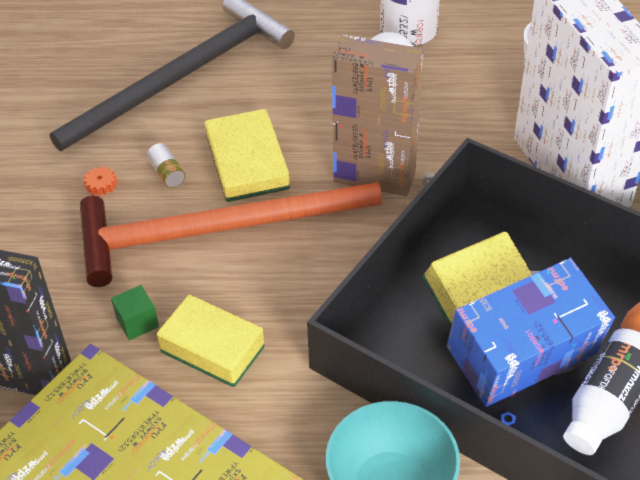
| depth to the sponge at [211, 340] | 1.09 meters. |
| the box at [375, 113] or the bottle at [606, 393] farther away | The box. |
| camera range to the surface at [488, 443] | 0.99 meters. |
| true distance the box at [375, 113] to the bottle at [606, 393] | 0.38 meters. |
| the surface at [516, 60] or the surface at [560, 175] farther away | The surface at [516, 60]. |
| distant one of the surface at [380, 330], the surface at [237, 92] | The surface at [237, 92]. |
| estimated depth of the surface at [371, 442] | 1.03 meters. |
